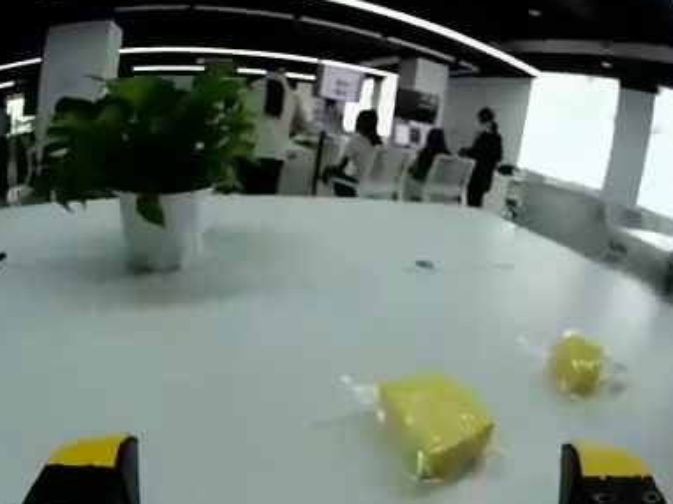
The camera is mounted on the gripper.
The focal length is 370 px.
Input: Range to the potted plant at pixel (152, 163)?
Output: That's 0.467 m.
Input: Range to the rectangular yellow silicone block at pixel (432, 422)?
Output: That's 0.261 m.
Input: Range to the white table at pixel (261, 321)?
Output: That's 0.453 m.
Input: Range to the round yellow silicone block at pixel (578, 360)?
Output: That's 0.368 m.
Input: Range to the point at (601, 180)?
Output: That's 4.130 m.
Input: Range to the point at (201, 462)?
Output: That's 0.241 m.
